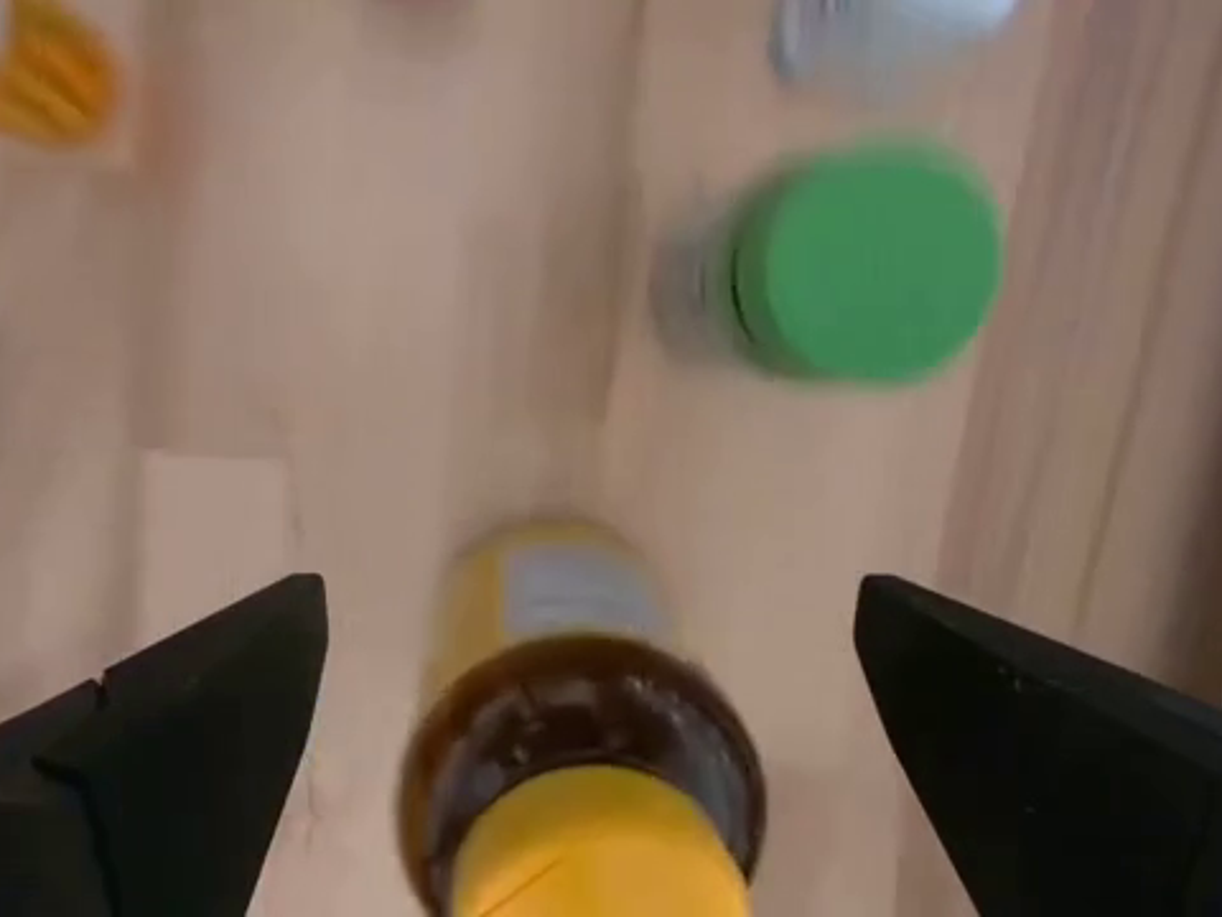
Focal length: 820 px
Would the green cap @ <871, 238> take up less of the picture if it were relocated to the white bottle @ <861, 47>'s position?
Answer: yes
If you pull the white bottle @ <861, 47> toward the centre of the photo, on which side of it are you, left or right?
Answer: left
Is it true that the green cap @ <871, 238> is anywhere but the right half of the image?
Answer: no
